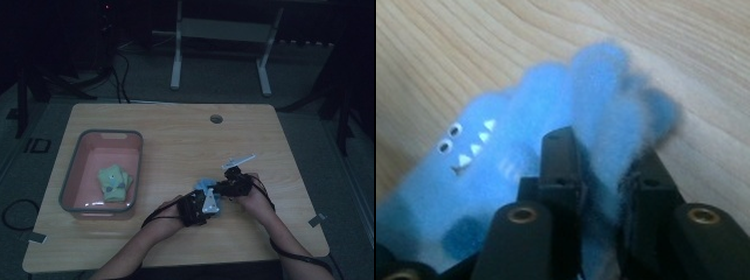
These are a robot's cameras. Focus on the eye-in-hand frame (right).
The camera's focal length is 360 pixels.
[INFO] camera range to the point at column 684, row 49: 136 mm
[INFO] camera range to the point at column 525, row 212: 72 mm
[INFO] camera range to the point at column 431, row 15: 174 mm
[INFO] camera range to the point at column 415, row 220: 102 mm
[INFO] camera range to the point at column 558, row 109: 105 mm
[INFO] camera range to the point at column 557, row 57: 148 mm
